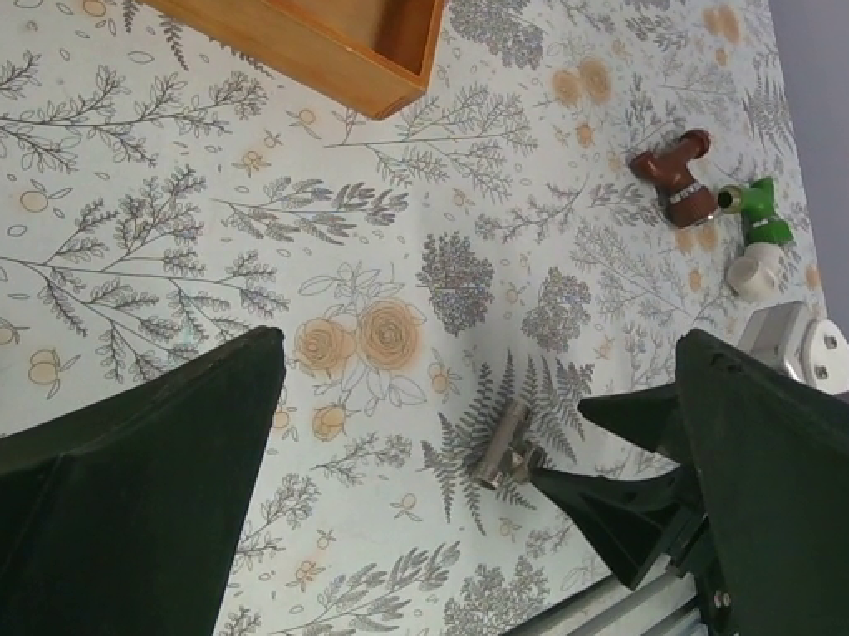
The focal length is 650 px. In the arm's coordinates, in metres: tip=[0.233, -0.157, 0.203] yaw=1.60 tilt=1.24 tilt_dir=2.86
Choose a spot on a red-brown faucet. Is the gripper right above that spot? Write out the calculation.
Red-brown faucet: pixel (685, 200)
Where the gripper would land: (204, 379)
Offset right in the picture ≈ 0.362 m
Offset up in the picture ≈ 0.161 m
Picture right, in the arm's axes = (cos(yaw), sin(yaw)) = (cos(1.60), sin(1.60)) = (-0.029, 1.000)
Picture up, in the arm's axes = (-sin(yaw), cos(yaw)) = (-1.000, -0.029)
Move = offset right * picture right + offset up * picture up = 0.362 * (-0.029, 1.000) + 0.161 * (-1.000, -0.029) = (-0.171, 0.357) m
Target = tip + move = (0.233, -0.157) + (-0.171, 0.357) = (0.062, 0.200) m
Length of the move = sqrt((-0.171)^2 + 0.357^2) = 0.396 m
Lined up (within 0.02 m)? 0.396 >= 0.02, so no
